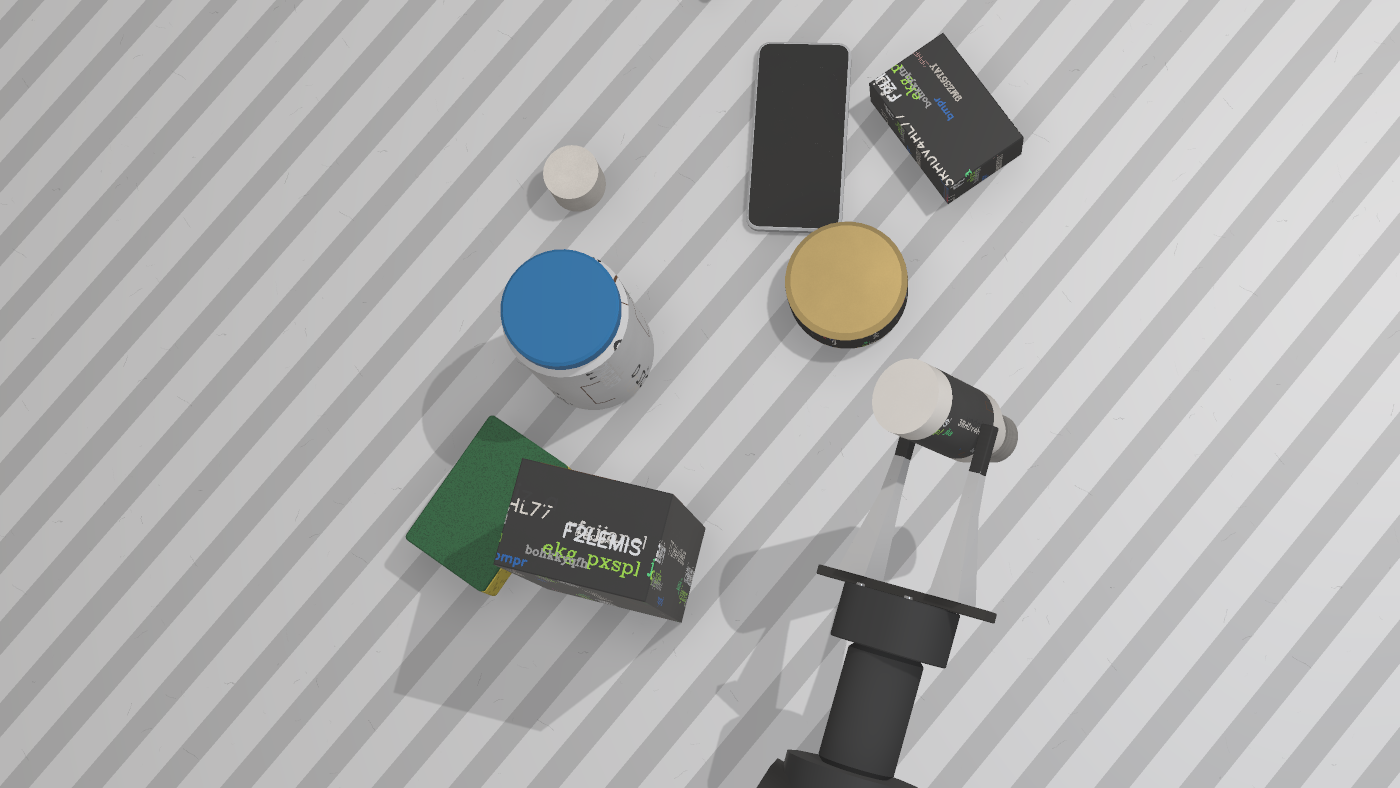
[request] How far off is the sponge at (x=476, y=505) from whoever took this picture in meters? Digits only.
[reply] 1.25
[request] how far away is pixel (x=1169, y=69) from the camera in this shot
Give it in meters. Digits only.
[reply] 1.30
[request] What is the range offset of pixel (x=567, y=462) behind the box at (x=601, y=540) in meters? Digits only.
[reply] 0.18
